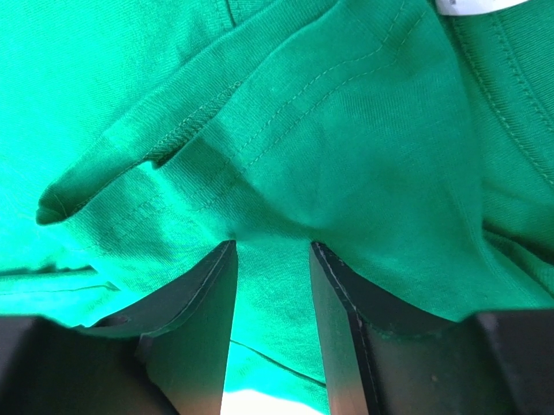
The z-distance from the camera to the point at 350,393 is 0.077 metres.
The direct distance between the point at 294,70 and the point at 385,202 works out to 0.054 metres.
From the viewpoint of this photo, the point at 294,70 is 0.116 metres away.
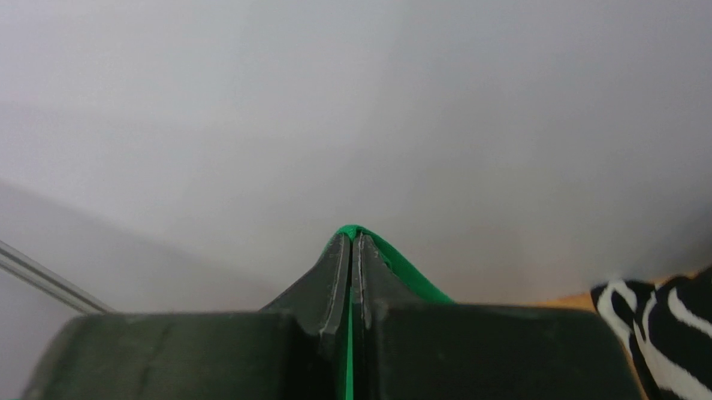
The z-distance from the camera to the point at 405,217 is 0.564 metres.
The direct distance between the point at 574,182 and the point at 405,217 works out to 0.224 metres.
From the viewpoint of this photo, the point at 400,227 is 0.579 metres away.
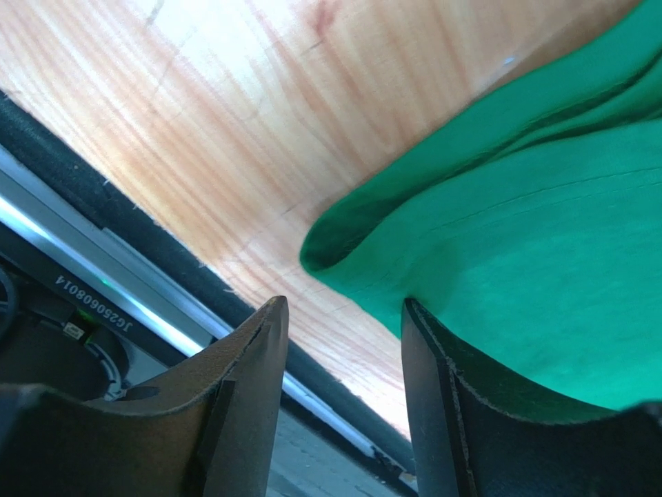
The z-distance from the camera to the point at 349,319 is 0.178 metres.
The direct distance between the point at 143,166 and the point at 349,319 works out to 0.093 metres.
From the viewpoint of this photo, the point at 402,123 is 0.123 metres away.
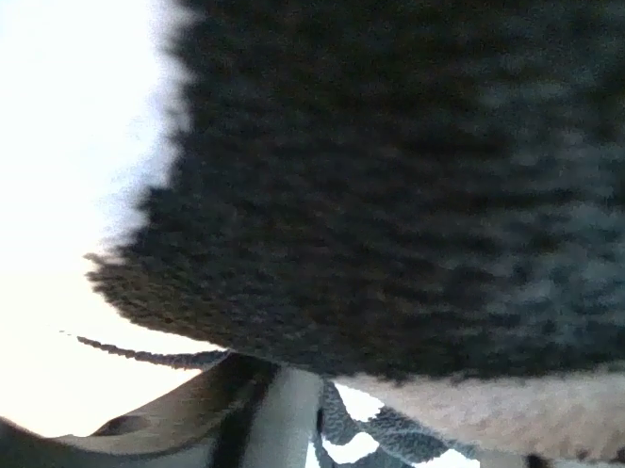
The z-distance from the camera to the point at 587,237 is 0.042 metres.
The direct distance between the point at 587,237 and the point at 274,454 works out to 0.063 metres.
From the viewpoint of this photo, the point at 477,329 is 0.057 metres away.
